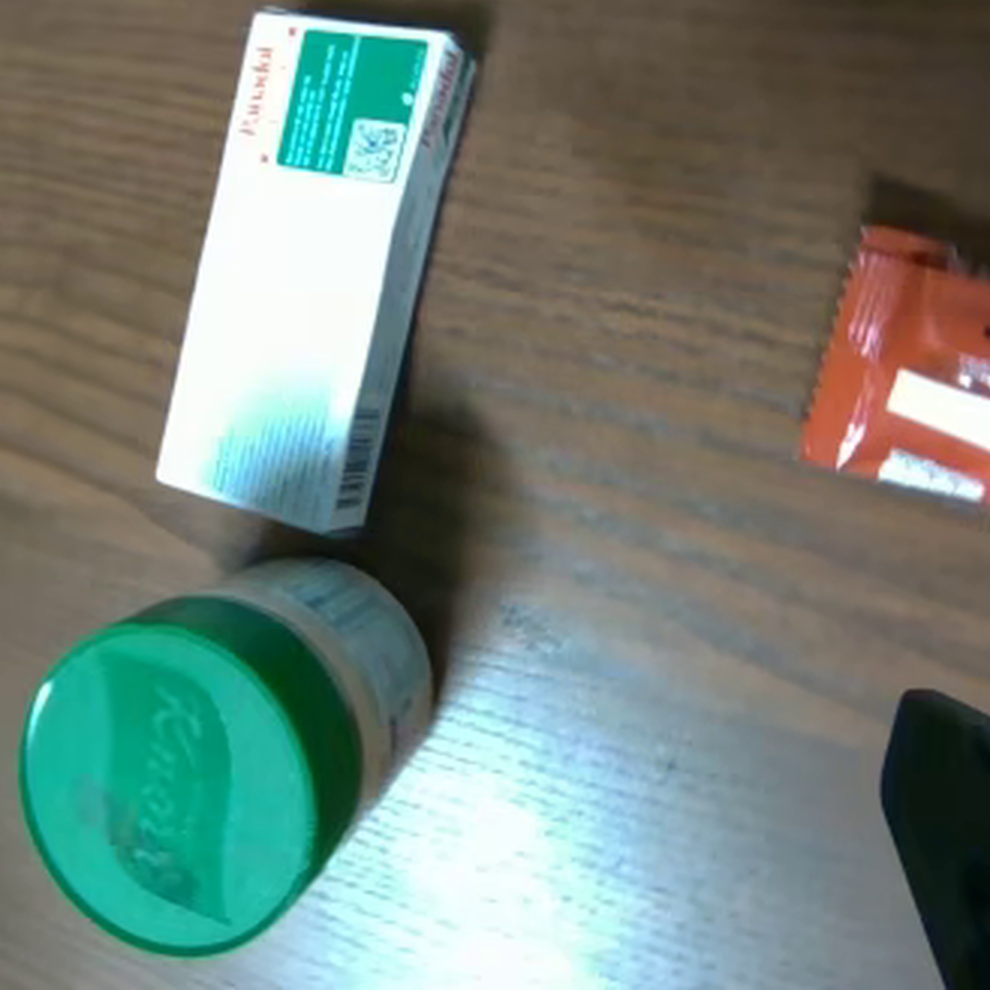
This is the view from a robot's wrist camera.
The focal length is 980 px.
Going straight to the printed barcode at (362,443) from the green lid at (188,759), does the wrist move toward the image's right or left side?
right
To push the printed barcode at (362,443) closer to the green lid at (188,759), which way in the camera image should the gripper shove it, left or right?
left
Scanning the photo from top to bottom, which of the green lid at (188,759) or the printed barcode at (362,443) would you reach first?
the printed barcode
